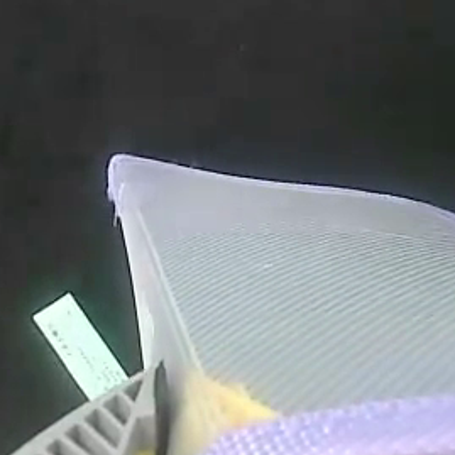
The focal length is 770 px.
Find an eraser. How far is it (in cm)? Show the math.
Position in the image: (80, 345)
Opposite edges: (59, 361), (98, 334)
Apparent size = sqrt((98 - 59)^2 + (361 - 334)^2) = 47 px
Actual size: about 1.8 cm
Distance from the camera = focal length * actual size / apparent size = 770 * 1.8 / 47 = 29.5 cm
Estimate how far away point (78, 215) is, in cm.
30.4
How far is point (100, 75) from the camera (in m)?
0.311
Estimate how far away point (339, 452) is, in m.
0.103
